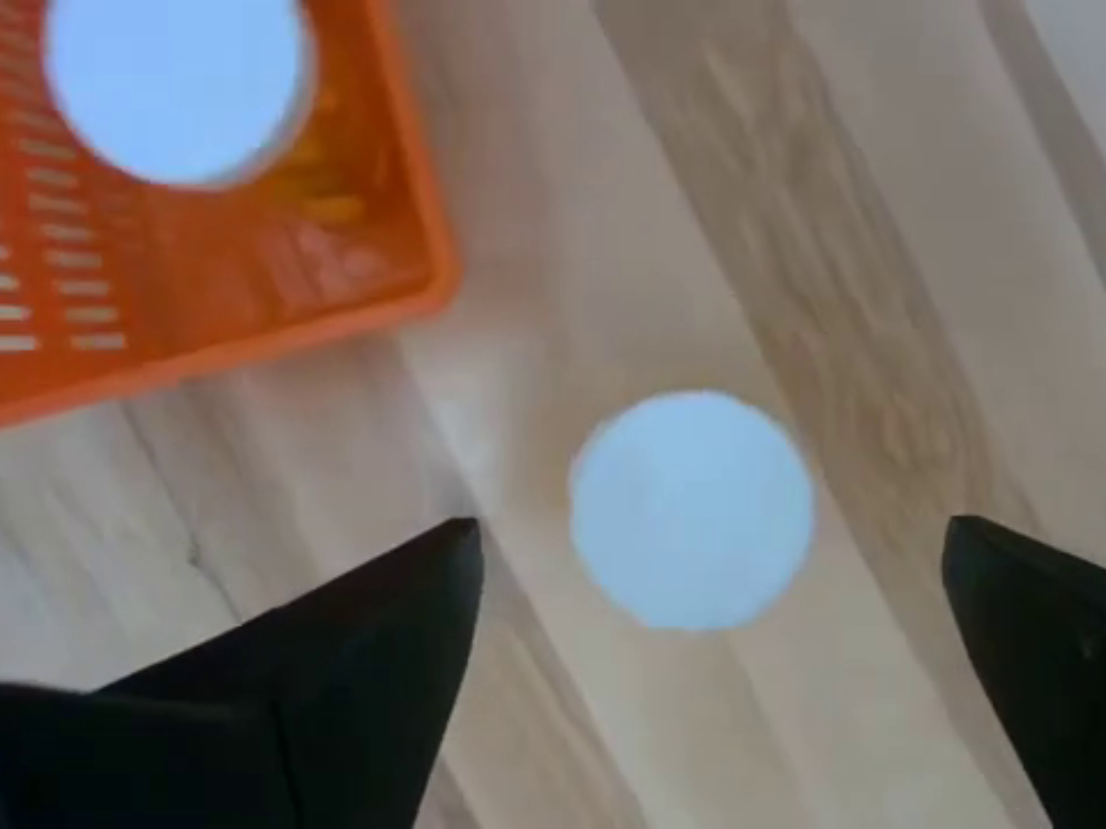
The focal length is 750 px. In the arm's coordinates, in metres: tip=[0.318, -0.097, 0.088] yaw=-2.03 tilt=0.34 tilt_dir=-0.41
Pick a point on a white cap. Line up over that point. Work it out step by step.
White cap: pixel (178, 72)
Where the gripper would land: (711, 523)
Error right in the image ~ -0.094 m
Error up in the image ~ 0.080 m
Image right, in the arm's axes = (cos(yaw), sin(yaw)) = (cos(-2.03), sin(-2.03)) = (-0.443, -0.896)
Image up, in the arm's axes = (-sin(yaw), cos(yaw)) = (0.896, -0.443)
Move = error right * image right + error up * image up = -0.094 * (-0.443, -0.896) + 0.080 * (0.896, -0.443) = (0.113, 0.049) m
New position = tip + move = (0.318, -0.097) + (0.113, 0.049) = (0.431, -0.048) m
Length of the move = sqrt(0.113**2 + 0.049**2) = 0.123 m
Lined up before moving (within 0.02 m)? 0.123 >= 0.02, so no
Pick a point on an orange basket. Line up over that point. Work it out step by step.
Orange basket: pixel (107, 286)
Where the gripper would land: (711, 523)
Error right in the image ~ -0.155 m
Error up in the image ~ 0.053 m
Image right, in the arm's axes = (cos(yaw), sin(yaw)) = (cos(-2.03), sin(-2.03)) = (-0.443, -0.896)
Image up, in the arm's axes = (-sin(yaw), cos(yaw)) = (0.896, -0.443)
Move = error right * image right + error up * image up = -0.155 * (-0.443, -0.896) + 0.053 * (0.896, -0.443) = (0.116, 0.115) m
New position = tip + move = (0.318, -0.097) + (0.116, 0.115) = (0.434, 0.018) m
Length of the move = sqrt(0.116**2 + 0.115**2) = 0.163 m
Lined up before moving (within 0.02 m)? 0.163 >= 0.02, so no
